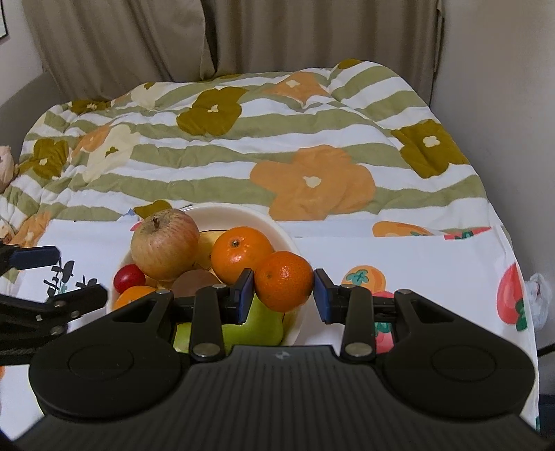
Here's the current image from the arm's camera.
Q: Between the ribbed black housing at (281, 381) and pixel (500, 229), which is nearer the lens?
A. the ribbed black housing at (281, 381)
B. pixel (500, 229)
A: A. the ribbed black housing at (281, 381)
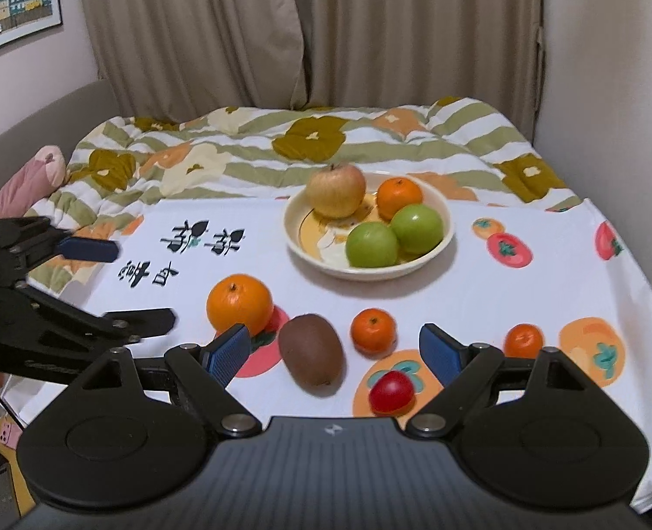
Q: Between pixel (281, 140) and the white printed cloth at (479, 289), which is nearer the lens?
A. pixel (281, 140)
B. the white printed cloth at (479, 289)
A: B. the white printed cloth at (479, 289)
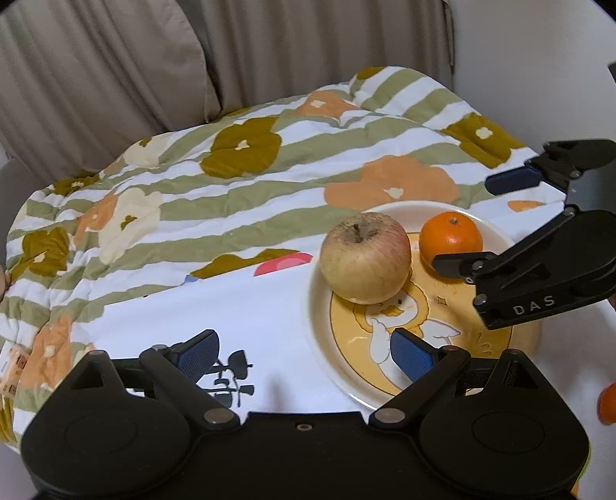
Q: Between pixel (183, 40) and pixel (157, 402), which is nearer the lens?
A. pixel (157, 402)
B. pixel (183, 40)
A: A. pixel (157, 402)
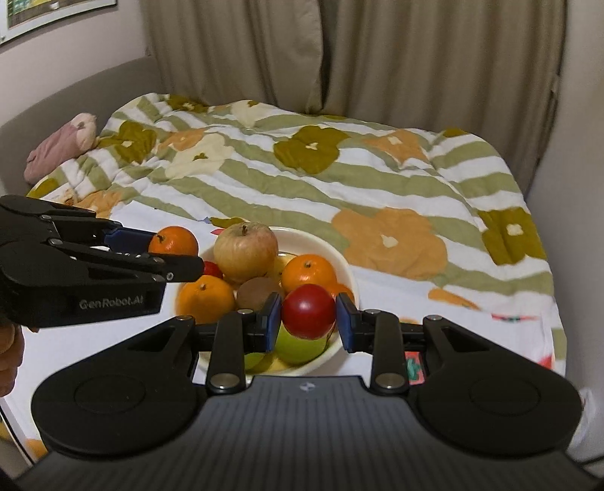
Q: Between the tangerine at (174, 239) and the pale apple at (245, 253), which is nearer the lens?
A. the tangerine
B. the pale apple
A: A. the tangerine
